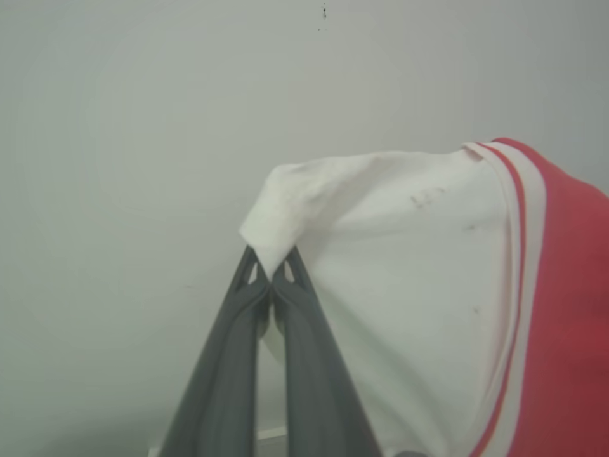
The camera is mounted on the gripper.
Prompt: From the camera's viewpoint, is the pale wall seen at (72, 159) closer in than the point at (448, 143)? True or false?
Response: True.

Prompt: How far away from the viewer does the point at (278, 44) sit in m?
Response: 0.36m.

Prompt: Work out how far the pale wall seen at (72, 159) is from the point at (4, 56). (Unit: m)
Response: 0.13m.

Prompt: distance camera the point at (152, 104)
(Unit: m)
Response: 0.37m.

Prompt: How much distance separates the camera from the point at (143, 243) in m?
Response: 0.42m.

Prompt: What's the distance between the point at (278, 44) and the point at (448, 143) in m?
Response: 0.26m.

